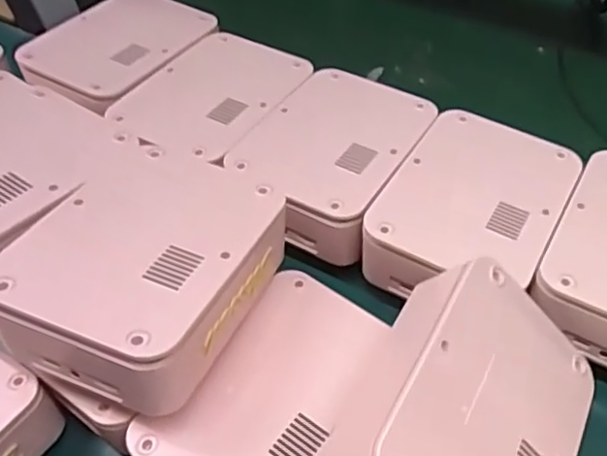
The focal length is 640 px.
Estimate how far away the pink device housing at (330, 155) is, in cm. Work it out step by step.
Endpoints: (375, 81), (287, 242)
Physical size ≈ 12.0 cm
Size in the image = √((375 - 287)² + (242 - 81)²) = 183 px
Depth = focal length · physical size / size in the image = 640 · 12.0 / 183 = 42.0 cm
